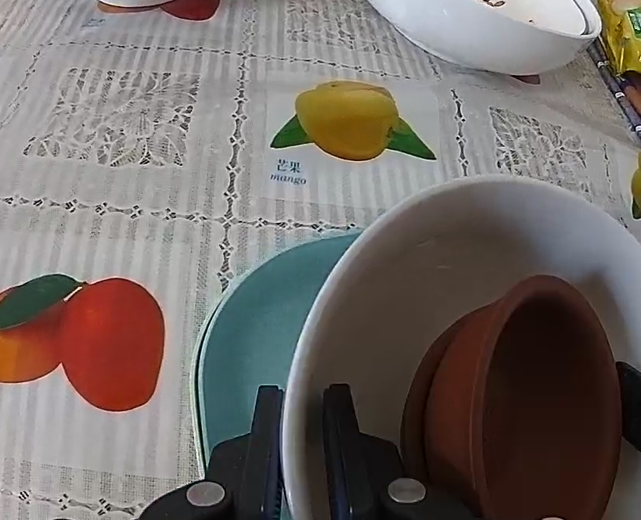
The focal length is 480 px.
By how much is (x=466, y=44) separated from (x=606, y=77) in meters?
0.210

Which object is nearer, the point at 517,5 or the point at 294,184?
the point at 294,184

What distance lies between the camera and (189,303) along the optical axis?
182 millimetres

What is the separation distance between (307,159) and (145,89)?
0.094 metres

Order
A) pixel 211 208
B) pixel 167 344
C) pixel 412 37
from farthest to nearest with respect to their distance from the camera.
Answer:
pixel 412 37, pixel 211 208, pixel 167 344

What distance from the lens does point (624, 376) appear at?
0.390 feet

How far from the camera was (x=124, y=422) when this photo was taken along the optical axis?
0.154m

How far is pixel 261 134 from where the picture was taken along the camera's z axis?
22.8 cm

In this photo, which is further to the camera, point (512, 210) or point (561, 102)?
point (561, 102)

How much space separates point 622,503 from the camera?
0.109 metres

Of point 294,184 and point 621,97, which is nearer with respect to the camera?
point 294,184

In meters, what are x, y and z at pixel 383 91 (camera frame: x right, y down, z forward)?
(0.035, -0.093, 0.255)

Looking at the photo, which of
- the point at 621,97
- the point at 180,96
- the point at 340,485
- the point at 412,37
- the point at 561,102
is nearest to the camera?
the point at 340,485

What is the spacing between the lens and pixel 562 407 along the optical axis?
118 millimetres

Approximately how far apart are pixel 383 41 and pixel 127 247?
21.8 cm

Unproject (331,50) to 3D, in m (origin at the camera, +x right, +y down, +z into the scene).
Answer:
(0.008, -0.129, 0.278)

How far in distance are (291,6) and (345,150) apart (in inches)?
5.48

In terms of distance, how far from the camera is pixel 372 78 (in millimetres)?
272

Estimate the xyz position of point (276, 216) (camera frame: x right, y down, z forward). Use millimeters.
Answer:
(-19, -19, 209)

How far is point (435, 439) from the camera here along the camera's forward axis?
0.295ft

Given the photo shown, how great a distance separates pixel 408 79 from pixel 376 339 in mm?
217

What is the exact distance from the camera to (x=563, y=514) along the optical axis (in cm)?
10.2

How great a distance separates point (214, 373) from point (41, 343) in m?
0.076
